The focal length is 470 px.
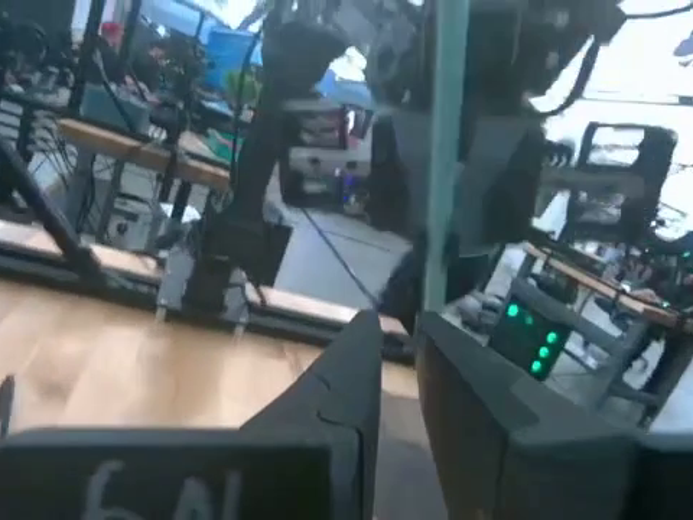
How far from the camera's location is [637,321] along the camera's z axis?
320.7cm

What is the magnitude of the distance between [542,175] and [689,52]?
429.0 cm

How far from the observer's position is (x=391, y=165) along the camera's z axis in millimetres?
225

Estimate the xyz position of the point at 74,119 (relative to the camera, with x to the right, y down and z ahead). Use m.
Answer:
(-1.066, -0.551, 1.815)

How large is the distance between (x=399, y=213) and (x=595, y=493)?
19.2 cm

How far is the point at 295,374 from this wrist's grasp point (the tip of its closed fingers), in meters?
0.54

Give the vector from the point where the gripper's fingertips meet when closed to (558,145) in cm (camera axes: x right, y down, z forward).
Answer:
(9.0, -7.2, 11.2)

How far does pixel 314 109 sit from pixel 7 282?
532 millimetres

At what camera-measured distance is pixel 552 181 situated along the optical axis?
8.92 inches

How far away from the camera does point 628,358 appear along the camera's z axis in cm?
330.6

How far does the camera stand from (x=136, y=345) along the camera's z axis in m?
0.55

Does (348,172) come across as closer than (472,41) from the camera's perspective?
No

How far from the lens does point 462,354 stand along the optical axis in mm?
80

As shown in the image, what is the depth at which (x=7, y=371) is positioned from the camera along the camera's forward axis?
431 mm

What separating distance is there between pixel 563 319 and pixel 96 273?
3543 millimetres

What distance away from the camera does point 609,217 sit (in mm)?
223

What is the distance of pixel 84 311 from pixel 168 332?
0.10m

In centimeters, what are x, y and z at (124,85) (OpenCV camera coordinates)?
(-87.8, -68.9, 183.9)

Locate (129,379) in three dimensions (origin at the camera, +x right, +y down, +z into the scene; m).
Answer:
(-0.227, 0.124, 0.487)

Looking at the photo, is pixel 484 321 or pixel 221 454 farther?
pixel 484 321

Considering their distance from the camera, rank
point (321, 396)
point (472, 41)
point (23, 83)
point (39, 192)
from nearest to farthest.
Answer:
point (321, 396) < point (472, 41) < point (39, 192) < point (23, 83)

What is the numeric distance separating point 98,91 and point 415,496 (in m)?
1.94

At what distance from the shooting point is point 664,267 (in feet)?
11.06

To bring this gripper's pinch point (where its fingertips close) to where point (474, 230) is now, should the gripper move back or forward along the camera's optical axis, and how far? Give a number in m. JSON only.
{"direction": "forward", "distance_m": 0.073}

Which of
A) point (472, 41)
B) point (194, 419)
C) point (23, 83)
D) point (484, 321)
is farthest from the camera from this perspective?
point (484, 321)

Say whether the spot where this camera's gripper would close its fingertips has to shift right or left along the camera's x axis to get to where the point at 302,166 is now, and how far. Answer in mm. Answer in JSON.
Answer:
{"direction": "left", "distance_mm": 34}

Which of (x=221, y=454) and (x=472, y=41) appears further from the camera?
(x=472, y=41)
